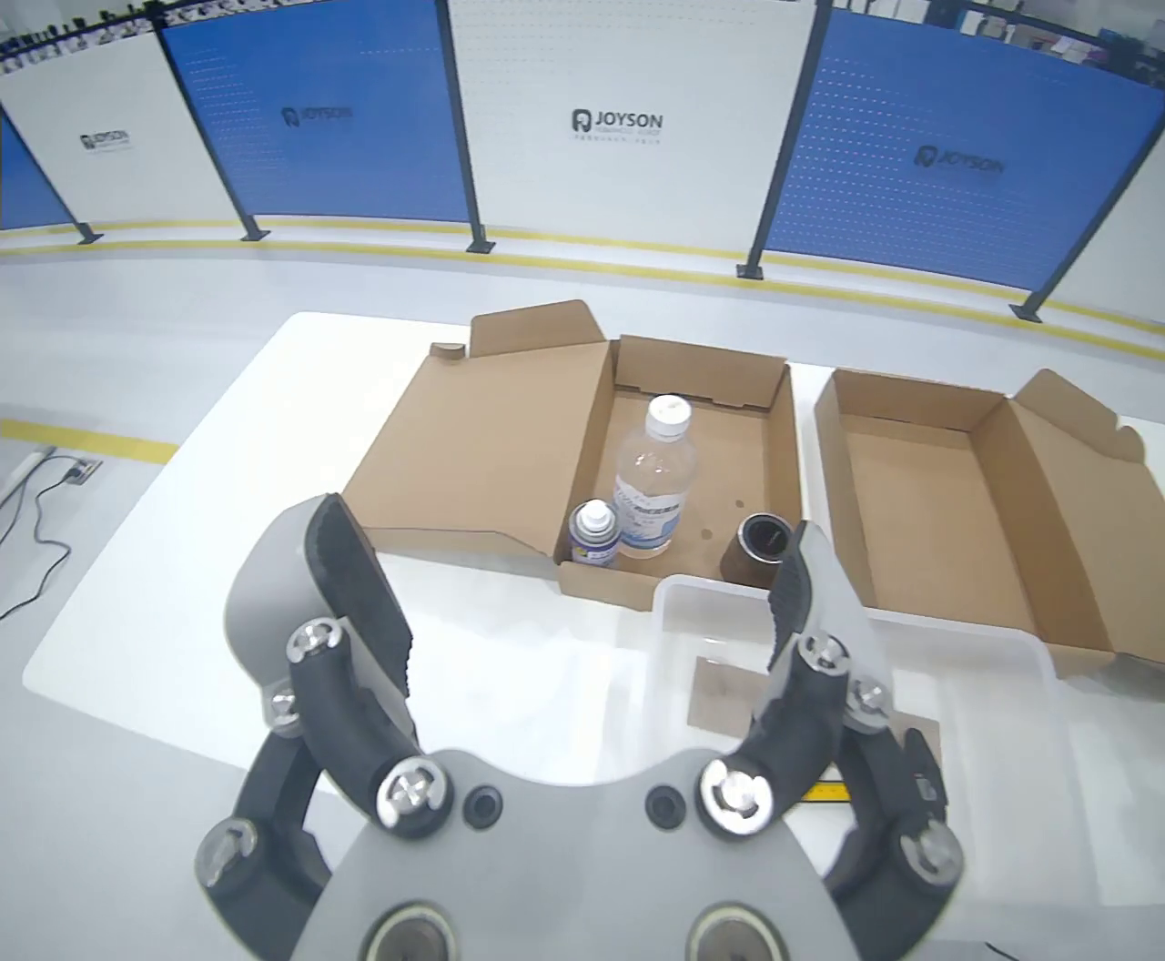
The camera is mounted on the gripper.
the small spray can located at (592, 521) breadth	4 centimetres
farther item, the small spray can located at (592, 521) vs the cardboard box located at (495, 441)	The cardboard box
